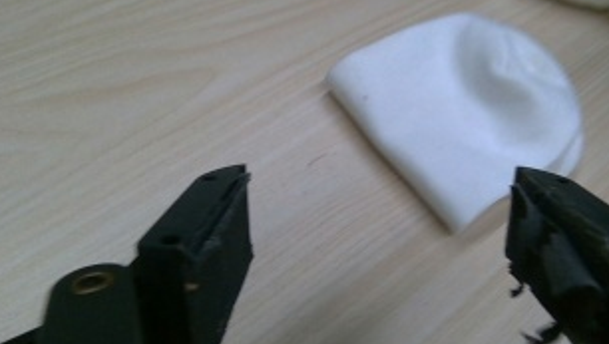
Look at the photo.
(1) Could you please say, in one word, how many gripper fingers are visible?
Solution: Two
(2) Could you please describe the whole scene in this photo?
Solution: A soft white fabric item, rounded at one end and straight at the other like a beanie, lies on a light wood-grain surface. Two dark gripper fingers reach in from the lower left and lower right. A small part of a blurry beige object shows in the top right corner.
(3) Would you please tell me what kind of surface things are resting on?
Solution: They are resting on a light surface with a wood-grain pattern.
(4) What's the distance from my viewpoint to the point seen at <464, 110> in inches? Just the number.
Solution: 6.7
